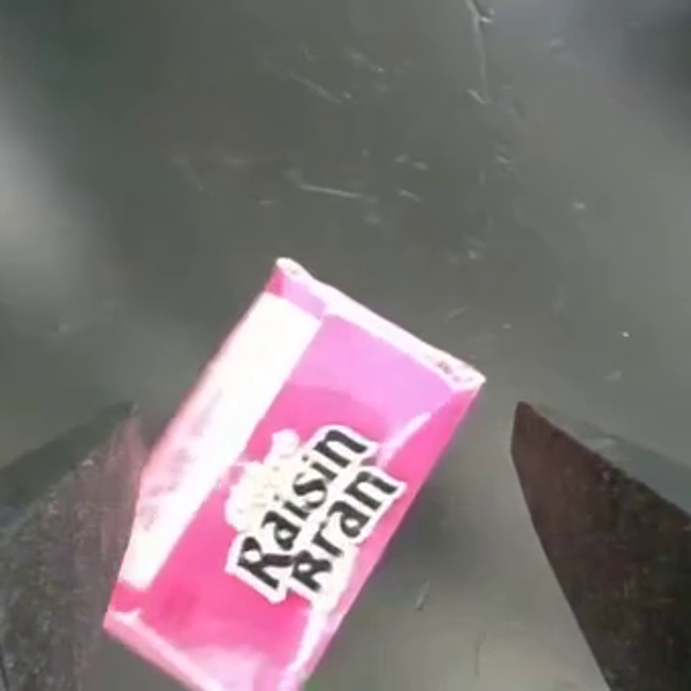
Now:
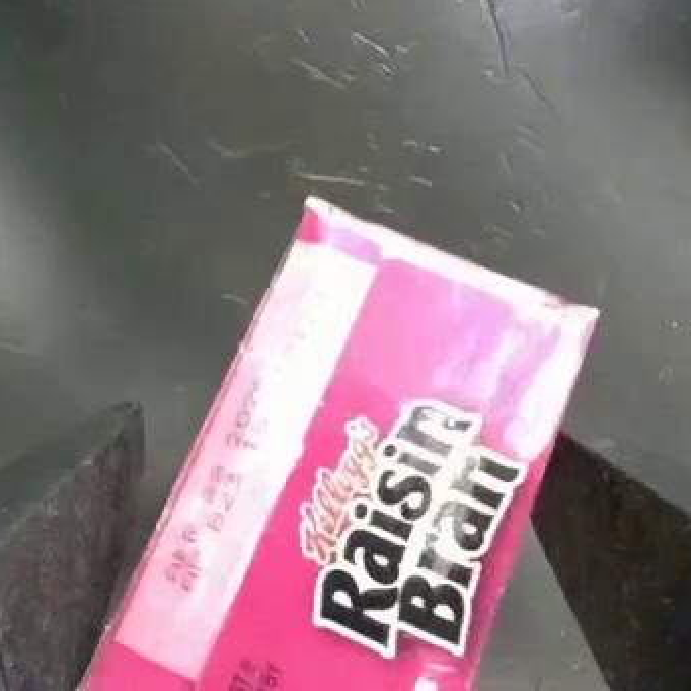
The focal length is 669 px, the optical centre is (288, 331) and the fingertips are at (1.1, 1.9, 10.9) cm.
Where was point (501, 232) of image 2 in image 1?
[478, 243]
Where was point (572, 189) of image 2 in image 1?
[543, 207]
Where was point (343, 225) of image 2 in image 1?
[302, 283]
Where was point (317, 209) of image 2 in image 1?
[284, 269]
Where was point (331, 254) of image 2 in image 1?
[288, 306]
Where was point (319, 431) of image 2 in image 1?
[257, 436]
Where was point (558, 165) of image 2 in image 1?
[533, 184]
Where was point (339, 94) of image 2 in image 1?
[337, 110]
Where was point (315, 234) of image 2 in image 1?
[279, 289]
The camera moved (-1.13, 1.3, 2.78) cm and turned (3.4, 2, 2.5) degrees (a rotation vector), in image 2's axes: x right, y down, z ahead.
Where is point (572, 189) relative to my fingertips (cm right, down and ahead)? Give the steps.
Match in image 1: (543, 207)
Lens distortion: small
With the camera's turn undone = (543, 207) rotated by (-3.4, -2, -2.5) degrees = (510, 239)
Disparity in x = 510 − 572 = -62 px
Pixels from centre = 510 − 288 = 222 px
Depth = (focal length × move right − pixels from centre × move ahead) / disparity = (669 × (-1.13) − 222 × 2.78) / (-62) = (-755.97 − 617.16) / (-62) = -1373.13 / (-62) = 22.1 cm
Right of the camera = (x − centre x) × depth / focal length = (572 − 288) × 22.1 / 669 = 9.4 cm
Down from the camera = (y − centre y) × depth / focal length = (189 − 331) × 22.1 / 669 = -4.7 cm
Offset = (right, down, depth) − fingertips = (9.4, -4.7, 22.1) − (1.1, 1.9, 10.9) = (8.3, -6.6, 11.2) cm
Between the fingers? no
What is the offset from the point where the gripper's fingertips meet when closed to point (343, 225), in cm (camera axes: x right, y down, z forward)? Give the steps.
Match in image 1: (302, 283)
Lens distortion: small
With the camera's turn undone = (302, 283) rotated by (-3.4, -2, -2.5) degrees = (277, 323)
Disparity in y = 323 − 225 = 98 px
Pixels from centre = 323 − 331 = -8 px
Depth = (focal length × move down − pixels from centre × move ahead) / disparity = (669 × 1.3 − (-8) × 2.78) / 98 = (869.7 − (-22.24)) / 98 = 891.94 / 98 = 9.1 cm
Right of the camera = (x − centre x) × depth / focal length = (343 − 288) × 9.1 / 669 = 0.7 cm
Down from the camera = (y − centre y) × depth / focal length = (225 − 331) × 9.1 / 669 = -1.4 cm
Offset = (right, down, depth) − fingertips = (0.7, -1.4, 9.1) − (1.1, 1.9, 10.9) = (-0.4, -3.3, -1.8) cm
Between the fingers? no
